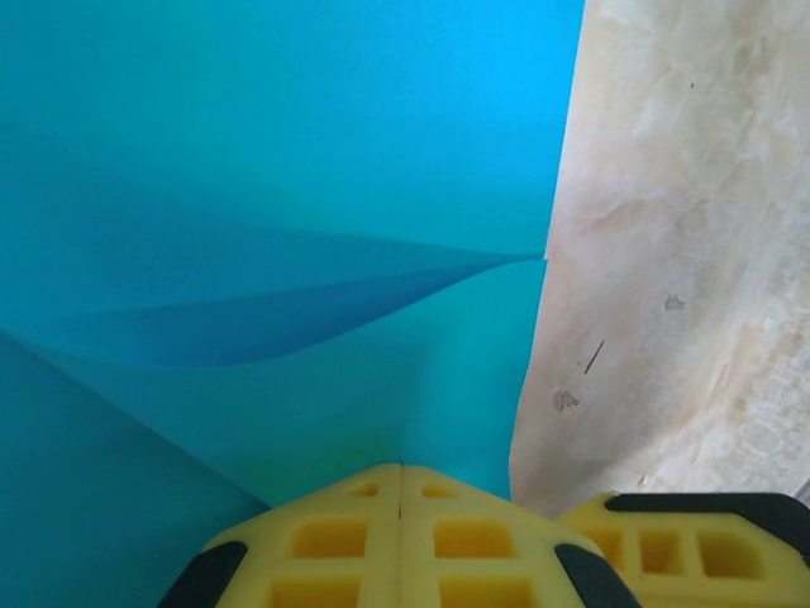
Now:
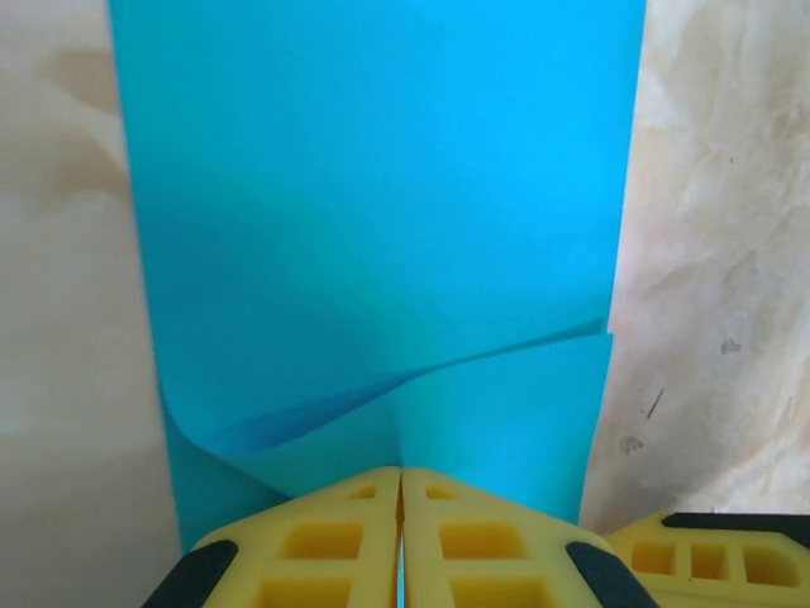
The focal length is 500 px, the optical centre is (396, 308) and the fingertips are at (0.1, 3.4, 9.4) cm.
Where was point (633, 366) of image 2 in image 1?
[573, 310]
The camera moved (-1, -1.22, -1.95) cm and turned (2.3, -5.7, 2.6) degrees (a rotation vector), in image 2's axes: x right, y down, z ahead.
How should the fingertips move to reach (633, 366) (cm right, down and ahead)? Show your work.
Match in image 1: (573, 310)
Lens distortion: small
Without the rotation = (573, 310) rotated by (-2.3, 5.7, -2.6) degrees = (632, 321)
Parallax in y = 321 - 366 = -45 px
Pixels from centre = 321 - 308 = 13 px
Depth = (focal length * move down - pixels from centre * move ahead) / parallax = (500 * (-1.22) - 13 * (-1.95)) / (-45) = (-610 - (-25.35)) / (-45) = -584.65 / (-45) = 13.0 cm
Right of the camera = (x - centre x) * depth / focal length = (633 - 396) * 13.0 / 500 = 6.2 cm
Down from the camera = (y - centre y) * depth / focal length = (366 - 308) * 13.0 / 500 = 1.5 cm
From the fingertips = (right, down, depth) - fingertips = (6.2, 1.5, 13.0) - (0.1, 3.4, 9.4) = (6.1, -1.9, 3.6) cm
Between the fingers? no
